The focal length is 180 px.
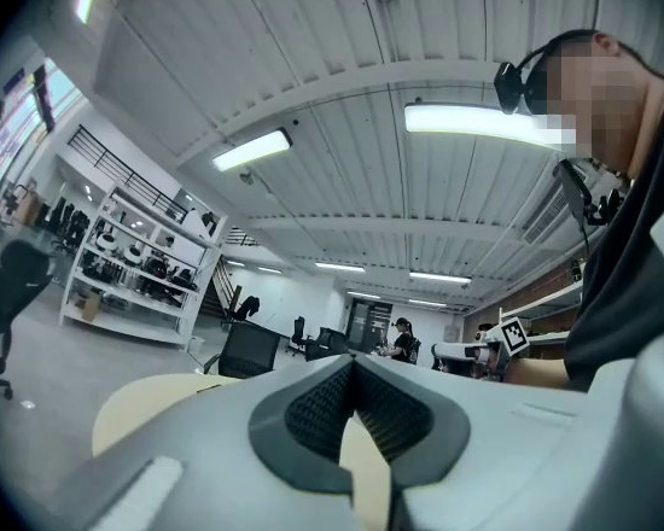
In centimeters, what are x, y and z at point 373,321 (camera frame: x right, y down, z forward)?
(120.3, 165.6, 510.9)

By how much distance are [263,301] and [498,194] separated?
229.21 inches

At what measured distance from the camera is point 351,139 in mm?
1584

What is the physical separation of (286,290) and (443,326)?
4.764 meters

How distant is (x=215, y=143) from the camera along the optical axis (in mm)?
1746

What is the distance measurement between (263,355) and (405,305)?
4506 mm

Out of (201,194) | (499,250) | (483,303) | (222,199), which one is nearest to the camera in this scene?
(499,250)

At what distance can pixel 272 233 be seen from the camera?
4.343 m

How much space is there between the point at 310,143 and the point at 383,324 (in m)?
4.783

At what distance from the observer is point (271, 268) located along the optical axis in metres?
5.483

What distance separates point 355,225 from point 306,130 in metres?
1.534

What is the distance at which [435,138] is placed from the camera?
126.8 centimetres

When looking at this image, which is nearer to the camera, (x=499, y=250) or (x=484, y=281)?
(x=499, y=250)

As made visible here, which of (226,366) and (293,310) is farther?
(293,310)

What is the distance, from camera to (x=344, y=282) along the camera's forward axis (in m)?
5.345

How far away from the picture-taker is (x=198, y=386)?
0.649 meters

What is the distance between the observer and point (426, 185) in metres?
1.806

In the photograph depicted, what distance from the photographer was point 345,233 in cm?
345.0

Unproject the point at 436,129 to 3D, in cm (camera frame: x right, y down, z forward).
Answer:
(67.3, -91.0, 92.1)

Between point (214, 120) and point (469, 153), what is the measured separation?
9.046 feet

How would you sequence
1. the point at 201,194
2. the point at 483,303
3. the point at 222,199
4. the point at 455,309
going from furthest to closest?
the point at 455,309 > the point at 483,303 > the point at 222,199 > the point at 201,194

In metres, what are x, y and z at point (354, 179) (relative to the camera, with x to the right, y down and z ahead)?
(0.261, -1.064, 2.096)

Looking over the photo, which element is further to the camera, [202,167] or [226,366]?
[202,167]
